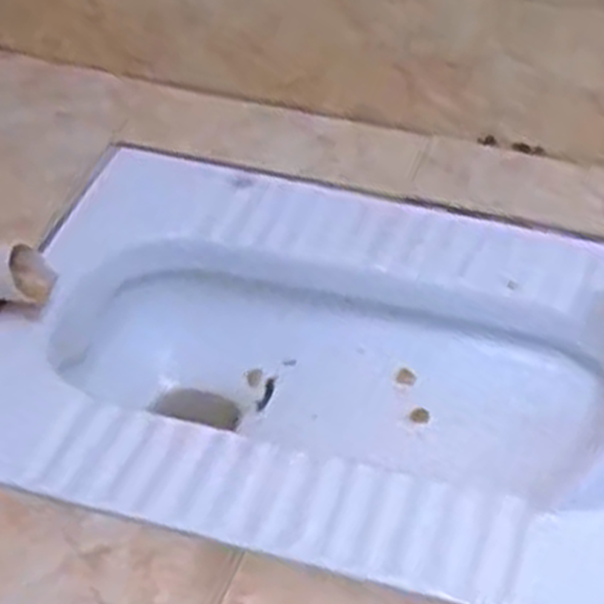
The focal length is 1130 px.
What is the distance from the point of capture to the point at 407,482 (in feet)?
2.683

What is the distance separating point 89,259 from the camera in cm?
104.8

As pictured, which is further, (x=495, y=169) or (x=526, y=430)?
(x=495, y=169)

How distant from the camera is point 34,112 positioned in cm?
115.4

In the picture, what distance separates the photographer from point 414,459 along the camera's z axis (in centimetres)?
94.5

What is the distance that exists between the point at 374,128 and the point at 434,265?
0.187m

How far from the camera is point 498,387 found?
979 mm

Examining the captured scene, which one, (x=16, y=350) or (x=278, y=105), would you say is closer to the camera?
(x=16, y=350)

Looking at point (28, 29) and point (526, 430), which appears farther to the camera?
point (28, 29)

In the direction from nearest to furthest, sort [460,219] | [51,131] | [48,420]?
[48,420]
[460,219]
[51,131]

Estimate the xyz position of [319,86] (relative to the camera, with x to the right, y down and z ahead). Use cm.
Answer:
(1.8, -21.7, 116.5)

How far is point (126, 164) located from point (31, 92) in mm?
142

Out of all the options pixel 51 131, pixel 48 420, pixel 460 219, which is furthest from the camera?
pixel 51 131

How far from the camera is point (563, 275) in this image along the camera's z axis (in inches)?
38.99

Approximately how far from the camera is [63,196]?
1.120 metres

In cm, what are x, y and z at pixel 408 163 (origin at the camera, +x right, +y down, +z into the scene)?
(10.7, -13.8, 114.2)

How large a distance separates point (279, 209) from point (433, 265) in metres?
0.150

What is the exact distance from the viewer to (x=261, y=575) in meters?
0.758

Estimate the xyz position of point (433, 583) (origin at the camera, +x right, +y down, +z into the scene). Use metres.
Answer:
(0.092, 0.197, 0.777)

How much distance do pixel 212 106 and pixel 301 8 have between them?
129 millimetres

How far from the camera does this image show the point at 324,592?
2.440 ft

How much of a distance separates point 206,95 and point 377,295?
0.904 ft

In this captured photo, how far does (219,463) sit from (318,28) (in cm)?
47.3
